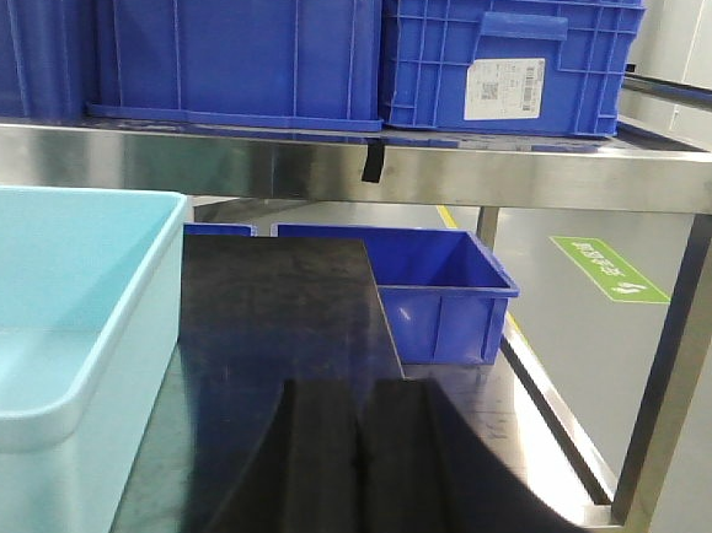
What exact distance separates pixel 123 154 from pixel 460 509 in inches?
21.98

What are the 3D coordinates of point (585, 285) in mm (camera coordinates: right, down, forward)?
(840, 70, 2241)

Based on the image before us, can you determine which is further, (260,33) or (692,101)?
(692,101)

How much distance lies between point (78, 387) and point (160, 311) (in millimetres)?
141

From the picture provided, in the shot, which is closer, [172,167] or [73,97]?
[172,167]

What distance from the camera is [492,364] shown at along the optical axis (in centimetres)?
113.6

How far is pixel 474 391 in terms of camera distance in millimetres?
1077

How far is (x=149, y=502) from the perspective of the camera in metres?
0.294

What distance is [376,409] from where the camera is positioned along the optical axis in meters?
0.103

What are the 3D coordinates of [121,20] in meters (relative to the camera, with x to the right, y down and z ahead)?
(-0.264, -0.278, 0.690)

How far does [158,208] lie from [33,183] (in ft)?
0.804

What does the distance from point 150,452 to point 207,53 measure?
20.51 inches

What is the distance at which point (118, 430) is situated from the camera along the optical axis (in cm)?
27.0

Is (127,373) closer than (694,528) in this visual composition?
Yes

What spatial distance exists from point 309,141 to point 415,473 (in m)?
0.514

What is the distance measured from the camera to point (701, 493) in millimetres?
1347

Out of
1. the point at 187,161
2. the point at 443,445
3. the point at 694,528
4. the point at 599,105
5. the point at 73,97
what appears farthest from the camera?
the point at 694,528

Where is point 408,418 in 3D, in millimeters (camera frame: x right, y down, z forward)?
(9, 25, 100)

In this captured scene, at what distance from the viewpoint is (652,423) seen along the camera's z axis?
2.447ft

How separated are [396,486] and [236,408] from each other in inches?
11.53

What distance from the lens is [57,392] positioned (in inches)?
14.26

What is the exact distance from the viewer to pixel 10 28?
0.589 meters

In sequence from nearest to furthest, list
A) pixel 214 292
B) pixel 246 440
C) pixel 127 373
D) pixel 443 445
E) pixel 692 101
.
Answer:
pixel 443 445, pixel 127 373, pixel 246 440, pixel 214 292, pixel 692 101
